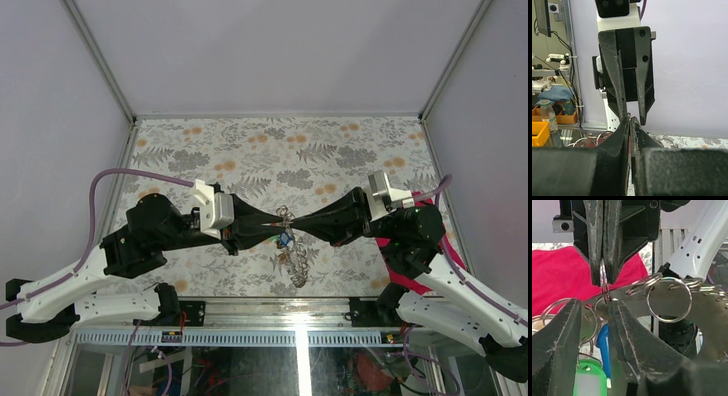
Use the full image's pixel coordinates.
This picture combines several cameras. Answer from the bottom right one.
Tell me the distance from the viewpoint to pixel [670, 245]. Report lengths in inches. 32.3 in
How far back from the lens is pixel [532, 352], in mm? 82 mm
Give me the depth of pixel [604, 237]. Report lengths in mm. 155 mm
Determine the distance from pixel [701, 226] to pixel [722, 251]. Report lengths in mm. 326 mm
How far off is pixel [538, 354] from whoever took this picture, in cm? 8.1 cm
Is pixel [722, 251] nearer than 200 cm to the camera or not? Yes
